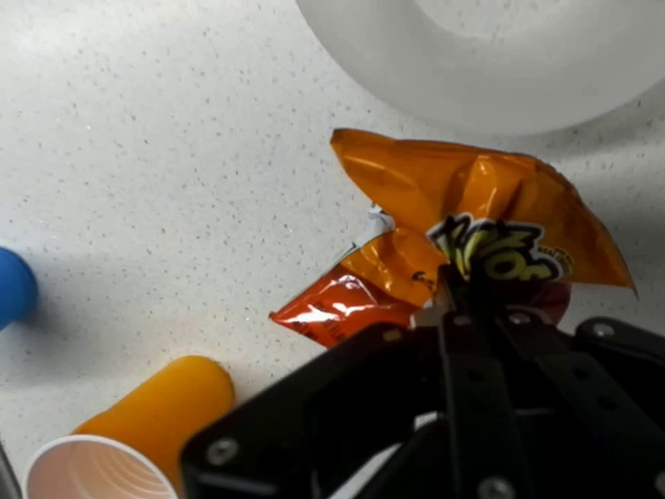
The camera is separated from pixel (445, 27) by 0.289 meters.
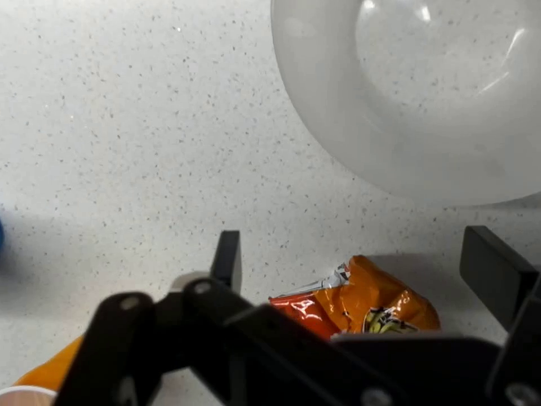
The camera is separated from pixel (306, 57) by 0.231 meters.
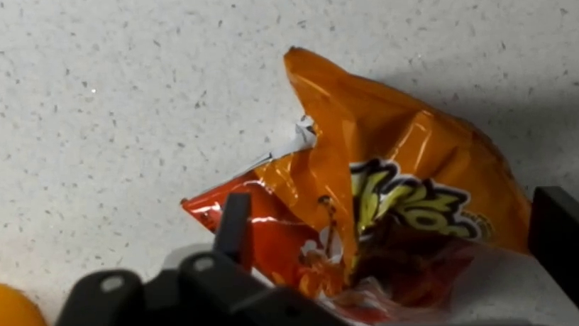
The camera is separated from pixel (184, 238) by 0.246 meters.
